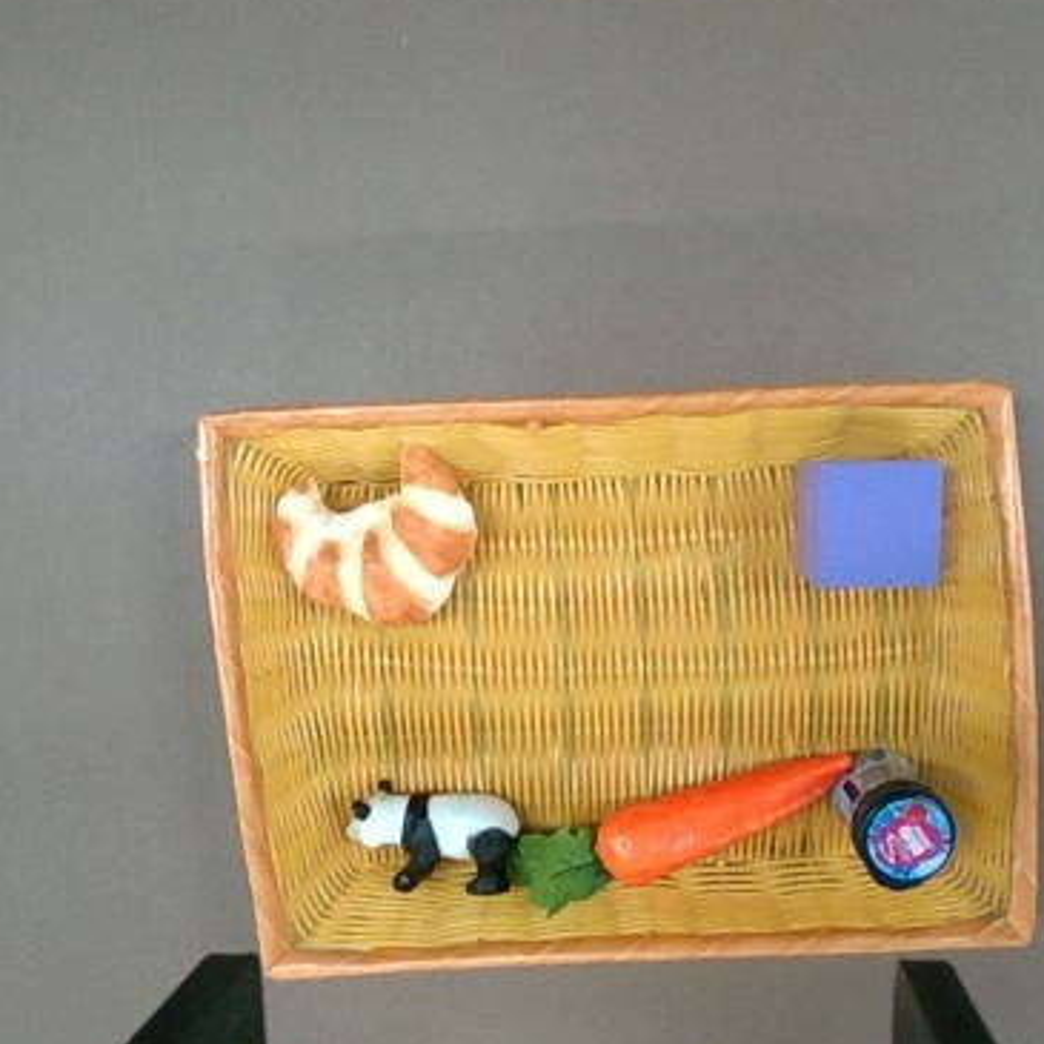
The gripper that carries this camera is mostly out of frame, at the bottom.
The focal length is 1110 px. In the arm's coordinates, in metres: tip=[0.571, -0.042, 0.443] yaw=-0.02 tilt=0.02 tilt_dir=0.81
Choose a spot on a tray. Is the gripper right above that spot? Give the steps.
Tray: at (627, 647)
Where the gripper would land: (618, 666)
Offset right in the image ~ 0.005 m
Offset up in the image ~ 0.009 m
Image right, in the arm's axes = (cos(yaw), sin(yaw)) = (cos(-0.02), sin(-0.02)) = (1.000, -0.020)
Image up, in the arm's axes = (-sin(yaw), cos(yaw)) = (0.020, 1.000)
Move = offset right * image right + offset up * image up = 0.005 * (1.000, -0.020) + 0.009 * (0.020, 1.000) = (0.005, 0.009) m
Target = tip + move = (0.571, -0.042) + (0.005, 0.009) = (0.576, -0.033) m
Distance to move = sqrt(0.005**2 + 0.009**2) = 0.010 m
Lined up (within 0.02 m)? 0.010 < 0.02, so yes
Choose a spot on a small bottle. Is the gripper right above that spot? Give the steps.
Small bottle: at (902, 825)
Where the gripper would land: (618, 666)
Offset right in the image ~ 0.134 m
Offset up in the image ~ -0.070 m
Image right, in the arm's axes = (cos(yaw), sin(yaw)) = (cos(-0.02), sin(-0.02)) = (1.000, -0.020)
Image up, in the arm's axes = (-sin(yaw), cos(yaw)) = (0.020, 1.000)
Move = offset right * image right + offset up * image up = 0.134 * (1.000, -0.020) + (-0.070) * (0.020, 1.000) = (0.133, -0.073) m
Target = tip + move = (0.571, -0.042) + (0.133, -0.073) = (0.704, -0.115) m
Distance to move = sqrt(0.133**2 + (-0.073)**2) = 0.152 m
Lined up (within 0.02 m)? 0.152 >= 0.02, so no
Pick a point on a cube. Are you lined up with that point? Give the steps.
Cube: at (870, 513)
Where the gripper would land: (618, 666)
Offset right in the image ~ 0.124 m
Offset up in the image ~ 0.079 m
Image right, in the arm's axes = (cos(yaw), sin(yaw)) = (cos(-0.02), sin(-0.02)) = (1.000, -0.020)
Image up, in the arm's axes = (-sin(yaw), cos(yaw)) = (0.020, 1.000)
Move = offset right * image right + offset up * image up = 0.124 * (1.000, -0.020) + 0.079 * (0.020, 1.000) = (0.126, 0.077) m
Target = tip + move = (0.571, -0.042) + (0.126, 0.077) = (0.697, 0.035) m
Distance to move = sqrt(0.126**2 + 0.077**2) = 0.148 m
Lined up (within 0.02 m)? 0.148 >= 0.02, so no
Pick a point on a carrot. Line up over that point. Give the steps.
Carrot: at (679, 828)
Where the gripper would land: (618, 666)
Offset right in the image ~ 0.031 m
Offset up in the image ~ -0.083 m
Image right, in the arm's axes = (cos(yaw), sin(yaw)) = (cos(-0.02), sin(-0.02)) = (1.000, -0.020)
Image up, in the arm's axes = (-sin(yaw), cos(yaw)) = (0.020, 1.000)
Move = offset right * image right + offset up * image up = 0.031 * (1.000, -0.020) + (-0.083) * (0.020, 1.000) = (0.029, -0.084) m
Target = tip + move = (0.571, -0.042) + (0.029, -0.084) = (0.600, -0.126) m
Distance to move = sqrt(0.029**2 + (-0.084)**2) = 0.089 m
Lined up to begin with (within 0.02 m)? 0.089 >= 0.02, so no
